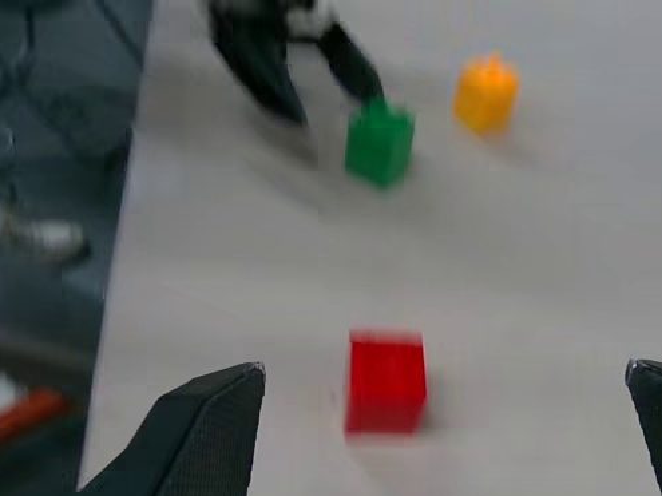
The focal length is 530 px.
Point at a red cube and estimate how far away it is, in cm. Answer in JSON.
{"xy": [387, 383], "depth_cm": 20.3}
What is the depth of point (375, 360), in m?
0.21
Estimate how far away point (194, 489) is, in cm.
6.7
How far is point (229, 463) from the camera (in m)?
0.08
